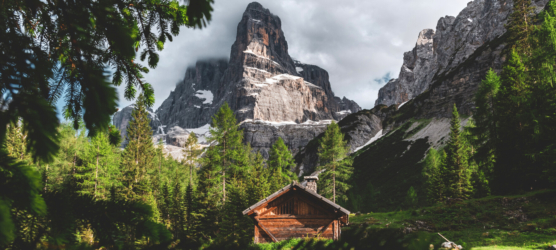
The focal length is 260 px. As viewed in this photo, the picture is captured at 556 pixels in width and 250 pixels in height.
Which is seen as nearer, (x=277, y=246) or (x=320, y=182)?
(x=277, y=246)

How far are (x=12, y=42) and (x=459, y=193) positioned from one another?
129 feet

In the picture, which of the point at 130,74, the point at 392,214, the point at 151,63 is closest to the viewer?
the point at 130,74

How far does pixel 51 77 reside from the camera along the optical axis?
1.31 m

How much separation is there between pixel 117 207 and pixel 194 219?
2746cm

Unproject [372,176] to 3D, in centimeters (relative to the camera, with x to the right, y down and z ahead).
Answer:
(2695, 1477, 7338)

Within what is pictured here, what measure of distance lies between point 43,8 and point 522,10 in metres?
36.4

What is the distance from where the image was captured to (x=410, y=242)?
132 centimetres

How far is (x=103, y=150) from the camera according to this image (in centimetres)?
2570

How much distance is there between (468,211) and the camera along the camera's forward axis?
63.7ft

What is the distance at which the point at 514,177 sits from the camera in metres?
21.6

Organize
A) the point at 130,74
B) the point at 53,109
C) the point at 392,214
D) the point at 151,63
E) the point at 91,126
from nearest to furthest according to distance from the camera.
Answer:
the point at 53,109 → the point at 91,126 → the point at 130,74 → the point at 151,63 → the point at 392,214

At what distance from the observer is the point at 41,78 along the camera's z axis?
1170 millimetres

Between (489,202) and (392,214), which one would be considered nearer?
(489,202)

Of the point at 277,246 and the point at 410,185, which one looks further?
the point at 410,185

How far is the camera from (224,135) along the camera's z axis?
81.9 feet

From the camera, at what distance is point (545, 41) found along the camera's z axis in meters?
16.1

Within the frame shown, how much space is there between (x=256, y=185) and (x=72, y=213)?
22183mm

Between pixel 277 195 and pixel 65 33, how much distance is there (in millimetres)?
14118

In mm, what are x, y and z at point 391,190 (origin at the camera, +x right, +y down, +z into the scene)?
(26934, 15647, 60969)

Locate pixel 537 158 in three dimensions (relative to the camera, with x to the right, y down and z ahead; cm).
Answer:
(1914, 245, 1897)

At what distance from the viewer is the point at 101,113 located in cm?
102

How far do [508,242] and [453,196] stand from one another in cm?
2193
